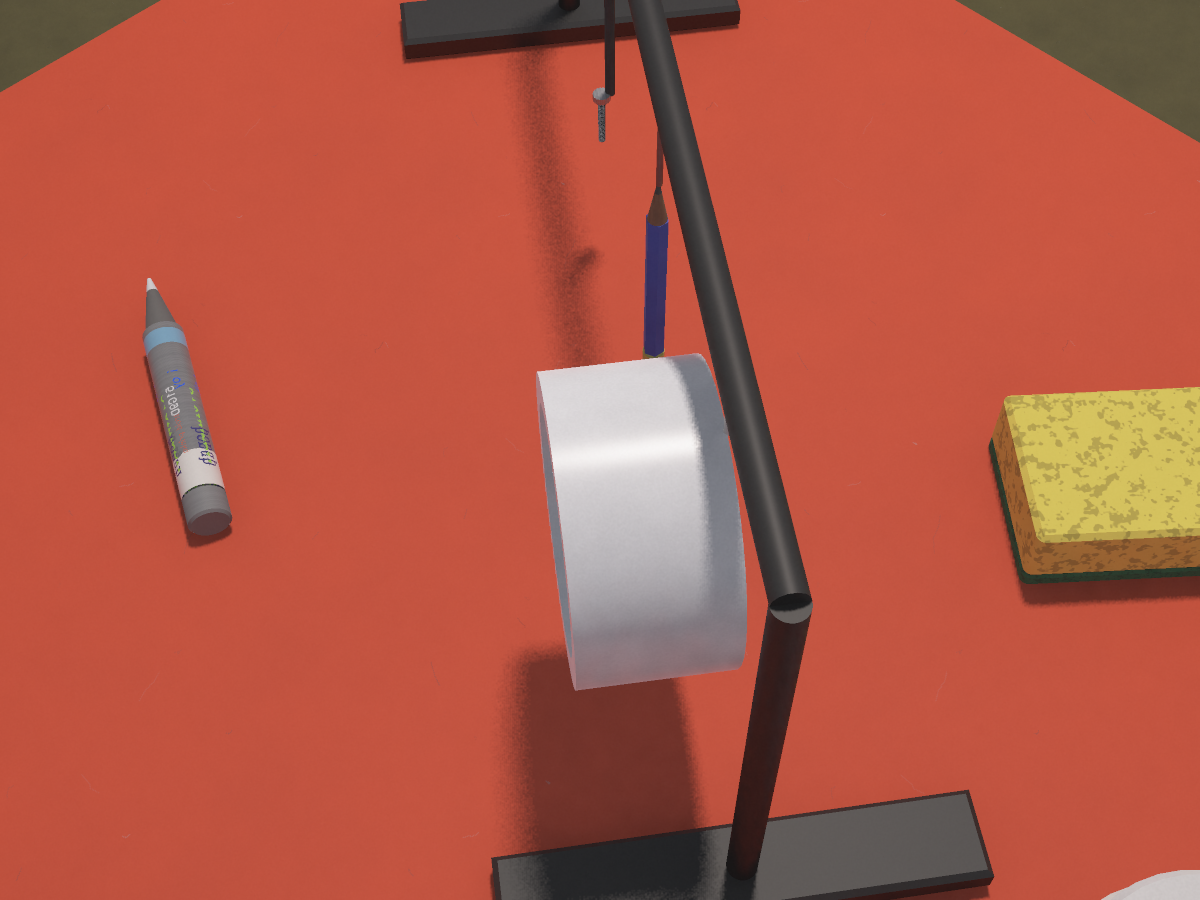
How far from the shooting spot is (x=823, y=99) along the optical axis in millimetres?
722

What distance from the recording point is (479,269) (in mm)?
665

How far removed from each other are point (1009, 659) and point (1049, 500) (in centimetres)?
5.9

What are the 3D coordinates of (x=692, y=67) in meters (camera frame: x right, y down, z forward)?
(0.043, -0.180, 0.735)

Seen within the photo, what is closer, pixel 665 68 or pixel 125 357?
pixel 665 68

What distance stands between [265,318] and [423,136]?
12.1cm

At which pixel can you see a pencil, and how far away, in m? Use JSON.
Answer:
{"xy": [655, 277], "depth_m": 0.532}

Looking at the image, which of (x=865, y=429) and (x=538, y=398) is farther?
(x=865, y=429)

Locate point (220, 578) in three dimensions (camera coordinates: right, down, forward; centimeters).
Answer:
(-14.1, 4.8, 58.1)

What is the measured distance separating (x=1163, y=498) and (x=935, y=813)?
14.4cm

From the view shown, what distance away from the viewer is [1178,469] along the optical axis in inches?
22.25

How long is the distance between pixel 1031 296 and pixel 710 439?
0.926 ft

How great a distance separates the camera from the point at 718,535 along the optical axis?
0.418 m

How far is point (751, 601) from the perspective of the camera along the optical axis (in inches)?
22.56

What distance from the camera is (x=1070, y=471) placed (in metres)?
0.565

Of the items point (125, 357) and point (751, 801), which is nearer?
point (751, 801)

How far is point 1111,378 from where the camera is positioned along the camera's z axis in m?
0.629

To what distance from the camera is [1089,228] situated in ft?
2.214
